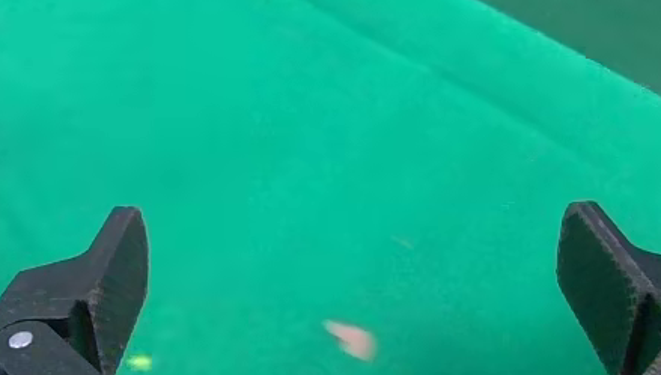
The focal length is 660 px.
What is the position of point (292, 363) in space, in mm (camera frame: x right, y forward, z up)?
(-27, 459, -123)

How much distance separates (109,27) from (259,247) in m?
0.277

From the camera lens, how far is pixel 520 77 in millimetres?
487

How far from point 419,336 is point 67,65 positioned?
0.410 metres

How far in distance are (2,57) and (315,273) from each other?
395 mm

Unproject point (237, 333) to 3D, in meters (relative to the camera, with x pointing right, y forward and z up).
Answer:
(-0.068, 0.477, -0.107)

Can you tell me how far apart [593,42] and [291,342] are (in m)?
0.308

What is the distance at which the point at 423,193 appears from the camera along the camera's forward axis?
0.476m

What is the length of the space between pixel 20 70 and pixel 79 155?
12.7cm

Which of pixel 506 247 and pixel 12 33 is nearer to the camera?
pixel 506 247

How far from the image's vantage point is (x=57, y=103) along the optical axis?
0.595 m

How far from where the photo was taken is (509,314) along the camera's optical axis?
1.414 ft

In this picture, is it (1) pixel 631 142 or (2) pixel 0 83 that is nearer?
(1) pixel 631 142

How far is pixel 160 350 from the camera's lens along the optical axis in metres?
0.490

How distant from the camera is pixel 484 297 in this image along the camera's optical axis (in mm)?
440

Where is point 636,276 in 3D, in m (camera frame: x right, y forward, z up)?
(0.056, 0.121, -0.016)

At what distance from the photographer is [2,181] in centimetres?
57.5

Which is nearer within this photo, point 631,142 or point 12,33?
point 631,142

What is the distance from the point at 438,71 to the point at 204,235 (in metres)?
0.222

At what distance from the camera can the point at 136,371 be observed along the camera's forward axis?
0.490m

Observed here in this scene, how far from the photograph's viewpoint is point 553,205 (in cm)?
44.7
